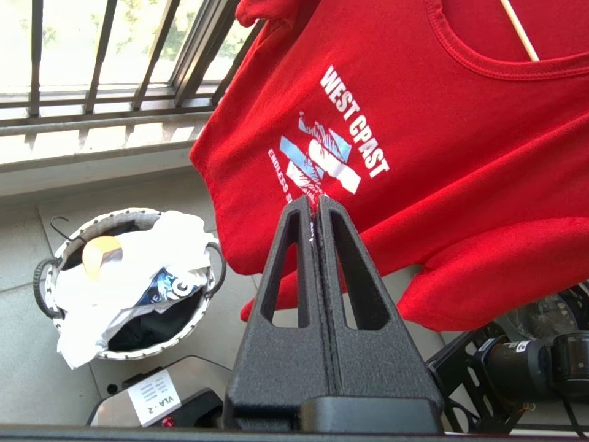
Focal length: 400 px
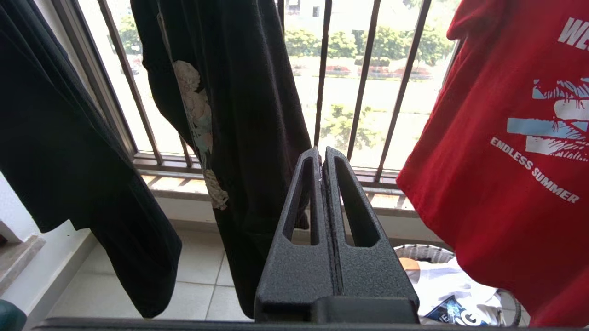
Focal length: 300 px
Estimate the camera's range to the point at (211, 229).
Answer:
53.8 in.
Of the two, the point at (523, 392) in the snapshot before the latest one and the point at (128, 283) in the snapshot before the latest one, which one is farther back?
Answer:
The point at (128, 283) in the snapshot before the latest one.
